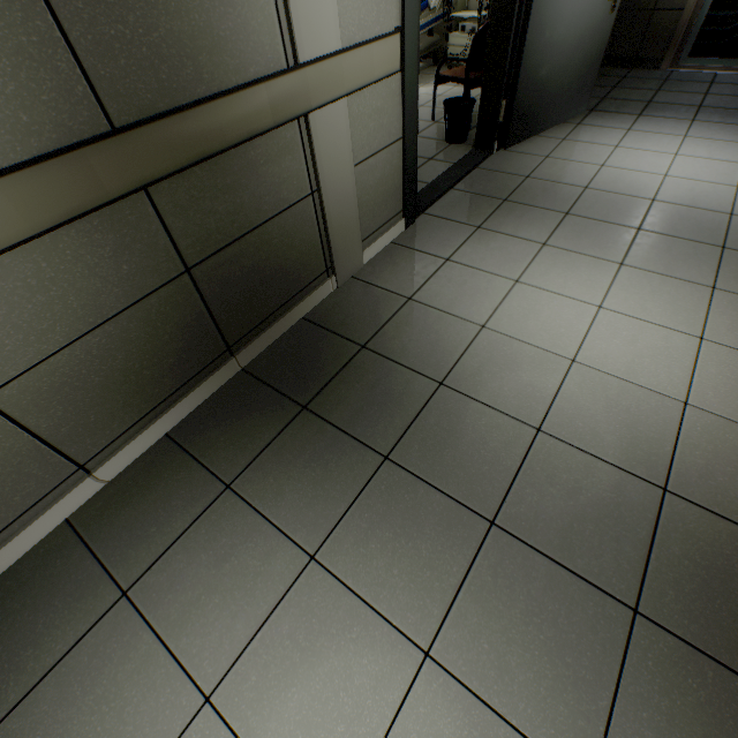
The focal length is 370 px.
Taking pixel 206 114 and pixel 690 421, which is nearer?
pixel 206 114

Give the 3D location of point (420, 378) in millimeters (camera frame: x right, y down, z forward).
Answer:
(269, 51, 1933)

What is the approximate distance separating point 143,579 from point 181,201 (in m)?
1.47

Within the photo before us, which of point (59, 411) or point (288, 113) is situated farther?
point (288, 113)

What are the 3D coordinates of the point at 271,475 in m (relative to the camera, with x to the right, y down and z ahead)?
(-0.43, 0.48, 1.64)

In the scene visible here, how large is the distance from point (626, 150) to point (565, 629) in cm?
418

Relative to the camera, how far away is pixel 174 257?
153cm

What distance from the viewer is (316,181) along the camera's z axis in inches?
77.9

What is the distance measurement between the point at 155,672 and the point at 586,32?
5.50 m

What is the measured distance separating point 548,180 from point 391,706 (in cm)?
377

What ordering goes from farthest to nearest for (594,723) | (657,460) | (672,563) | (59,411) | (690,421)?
(690,421)
(657,460)
(59,411)
(672,563)
(594,723)

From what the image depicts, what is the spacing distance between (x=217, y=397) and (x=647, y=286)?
261 cm

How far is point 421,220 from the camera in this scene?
2986 millimetres

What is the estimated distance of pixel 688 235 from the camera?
2566 mm

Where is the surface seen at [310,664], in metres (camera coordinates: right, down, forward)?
(-0.19, 0.96, 1.20)

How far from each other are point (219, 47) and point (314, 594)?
2.01m

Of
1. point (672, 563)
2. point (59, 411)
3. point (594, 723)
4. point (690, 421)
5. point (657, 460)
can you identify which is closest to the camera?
point (594, 723)

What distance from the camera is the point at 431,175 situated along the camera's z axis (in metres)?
3.52

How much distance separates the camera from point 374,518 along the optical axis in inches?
58.6

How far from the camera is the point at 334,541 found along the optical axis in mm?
1442

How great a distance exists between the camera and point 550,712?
42.8 inches

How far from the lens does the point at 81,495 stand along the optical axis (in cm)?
160

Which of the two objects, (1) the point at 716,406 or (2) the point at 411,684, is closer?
(2) the point at 411,684
